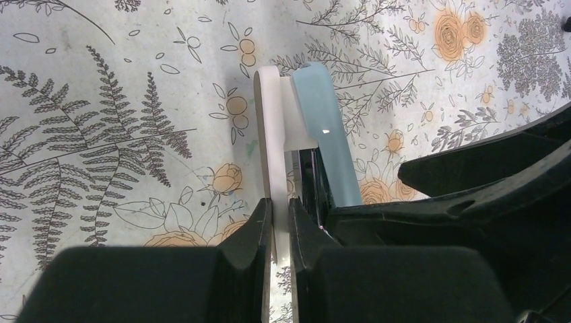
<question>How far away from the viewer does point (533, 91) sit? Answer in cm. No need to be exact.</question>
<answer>33 cm</answer>
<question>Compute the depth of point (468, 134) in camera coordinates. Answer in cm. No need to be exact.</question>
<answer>28 cm</answer>
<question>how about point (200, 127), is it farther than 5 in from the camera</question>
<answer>Yes</answer>
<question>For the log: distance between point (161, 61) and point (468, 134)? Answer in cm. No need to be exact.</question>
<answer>27 cm</answer>
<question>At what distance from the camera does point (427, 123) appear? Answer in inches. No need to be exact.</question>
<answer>10 in</answer>
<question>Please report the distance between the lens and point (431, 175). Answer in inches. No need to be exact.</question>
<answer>7 in</answer>
